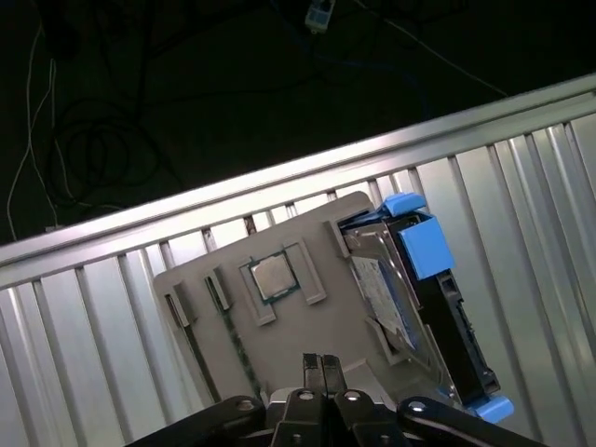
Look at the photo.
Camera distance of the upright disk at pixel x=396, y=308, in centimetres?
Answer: Approx. 22.6 centimetres
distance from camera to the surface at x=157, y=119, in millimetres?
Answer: Approx. 1151 millimetres
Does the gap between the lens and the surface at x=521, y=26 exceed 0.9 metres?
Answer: Yep
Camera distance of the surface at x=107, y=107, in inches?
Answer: Approx. 45.2 inches
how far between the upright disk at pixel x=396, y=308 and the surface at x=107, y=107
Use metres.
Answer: Approx. 1.211 metres
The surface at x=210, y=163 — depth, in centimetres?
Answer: Approx. 115.7 centimetres
